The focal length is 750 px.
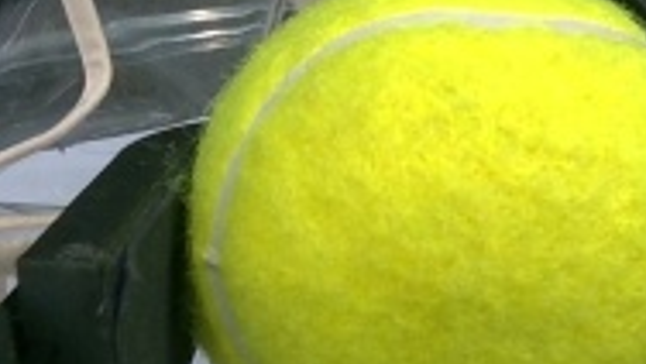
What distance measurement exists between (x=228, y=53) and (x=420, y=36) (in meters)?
0.261

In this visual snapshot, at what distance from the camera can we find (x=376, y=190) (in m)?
0.072

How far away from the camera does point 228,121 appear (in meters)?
0.083

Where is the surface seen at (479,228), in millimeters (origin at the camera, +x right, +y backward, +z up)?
(15, -70, -4)

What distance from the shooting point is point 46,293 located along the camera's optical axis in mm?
71

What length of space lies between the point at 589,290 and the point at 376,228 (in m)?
0.021

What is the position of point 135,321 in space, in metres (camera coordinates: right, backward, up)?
(-0.018, -0.075, -0.013)

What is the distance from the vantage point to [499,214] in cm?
7.0

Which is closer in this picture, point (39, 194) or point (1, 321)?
point (1, 321)

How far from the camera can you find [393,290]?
0.072 meters

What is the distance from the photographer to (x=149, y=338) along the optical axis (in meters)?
0.078

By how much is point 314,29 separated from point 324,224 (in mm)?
22

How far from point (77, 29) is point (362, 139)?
0.615ft

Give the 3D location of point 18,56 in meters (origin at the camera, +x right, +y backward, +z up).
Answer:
(-0.108, -0.276, 0.046)

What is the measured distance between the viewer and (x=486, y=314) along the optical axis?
71 mm

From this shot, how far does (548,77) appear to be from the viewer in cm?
7.2

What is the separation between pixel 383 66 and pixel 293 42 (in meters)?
0.012

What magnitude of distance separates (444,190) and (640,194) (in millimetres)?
20

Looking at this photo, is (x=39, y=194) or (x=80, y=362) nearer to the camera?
(x=80, y=362)

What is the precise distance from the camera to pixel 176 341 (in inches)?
3.38
